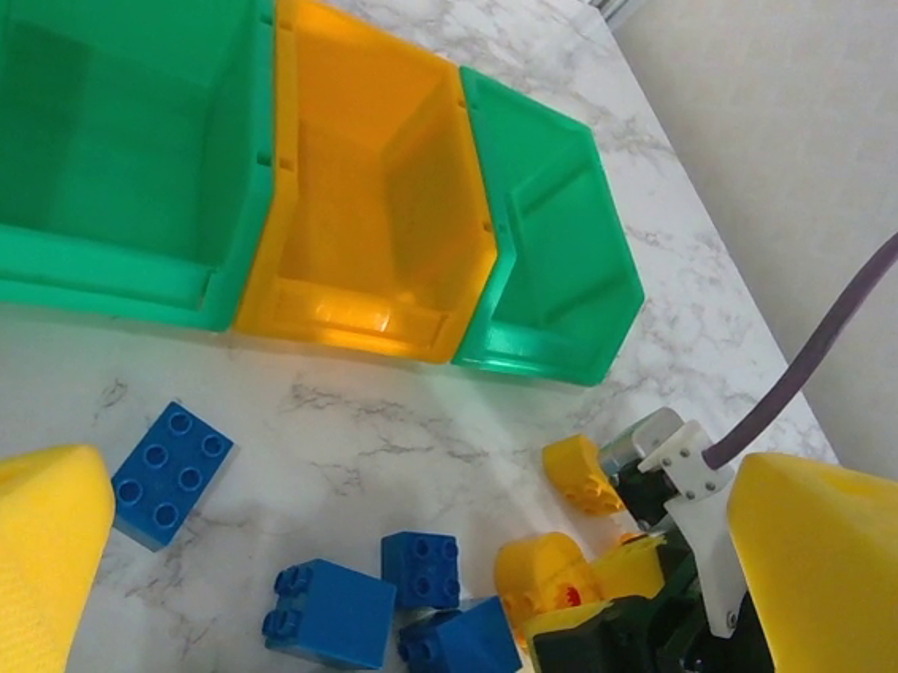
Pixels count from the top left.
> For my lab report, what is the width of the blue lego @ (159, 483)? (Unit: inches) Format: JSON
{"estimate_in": 1.2}
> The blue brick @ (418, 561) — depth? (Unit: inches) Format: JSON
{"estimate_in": 11.1}
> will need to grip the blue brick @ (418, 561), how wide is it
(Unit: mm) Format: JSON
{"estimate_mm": 36}
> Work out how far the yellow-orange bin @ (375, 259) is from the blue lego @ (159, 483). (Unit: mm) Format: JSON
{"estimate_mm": 183}
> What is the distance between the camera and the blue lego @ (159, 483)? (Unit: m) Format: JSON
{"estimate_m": 0.236}
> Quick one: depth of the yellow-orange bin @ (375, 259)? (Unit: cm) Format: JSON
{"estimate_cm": 37.6}
